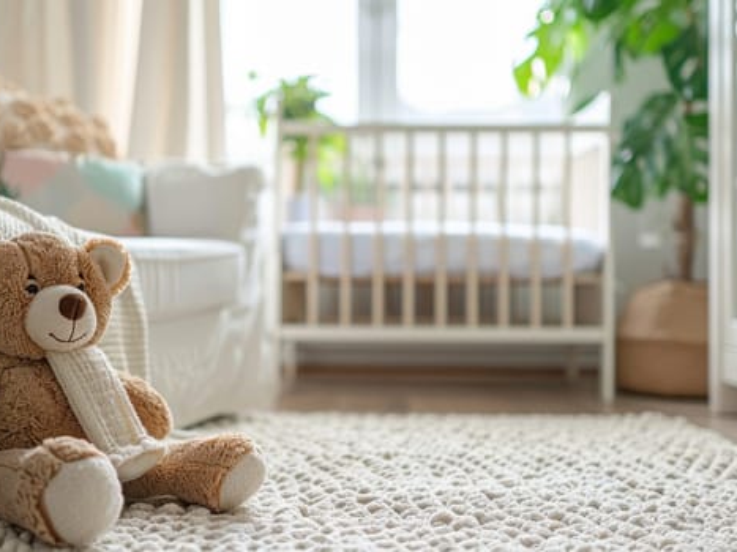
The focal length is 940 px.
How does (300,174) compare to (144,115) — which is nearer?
(144,115)

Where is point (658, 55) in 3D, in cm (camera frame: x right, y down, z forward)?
(94, -72, 310)

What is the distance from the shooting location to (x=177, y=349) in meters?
1.84

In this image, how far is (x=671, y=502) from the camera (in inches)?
51.8

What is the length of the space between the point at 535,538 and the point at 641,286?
2490mm

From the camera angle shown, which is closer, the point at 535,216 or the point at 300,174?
the point at 535,216

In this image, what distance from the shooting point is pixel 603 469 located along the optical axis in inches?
60.8

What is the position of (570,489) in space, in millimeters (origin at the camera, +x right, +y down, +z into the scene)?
(293, 311, 1378)

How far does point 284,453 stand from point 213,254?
47 cm

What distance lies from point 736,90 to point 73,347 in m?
1.75

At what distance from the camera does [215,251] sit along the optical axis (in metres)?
1.92

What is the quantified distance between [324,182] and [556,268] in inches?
46.3

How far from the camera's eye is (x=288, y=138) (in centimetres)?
323

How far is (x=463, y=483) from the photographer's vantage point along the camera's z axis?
141 cm

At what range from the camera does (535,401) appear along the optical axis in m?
2.60

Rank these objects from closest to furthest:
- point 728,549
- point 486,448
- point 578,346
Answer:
point 728,549 → point 486,448 → point 578,346

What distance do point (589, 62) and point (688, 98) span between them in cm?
84

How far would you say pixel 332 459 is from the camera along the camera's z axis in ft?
5.24

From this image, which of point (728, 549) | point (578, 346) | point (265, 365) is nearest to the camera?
point (728, 549)

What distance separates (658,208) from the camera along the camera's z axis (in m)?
3.42

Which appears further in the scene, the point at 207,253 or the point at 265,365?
the point at 265,365

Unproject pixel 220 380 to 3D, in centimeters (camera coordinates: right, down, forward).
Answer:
(-32, 23, 203)

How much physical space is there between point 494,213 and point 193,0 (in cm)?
143
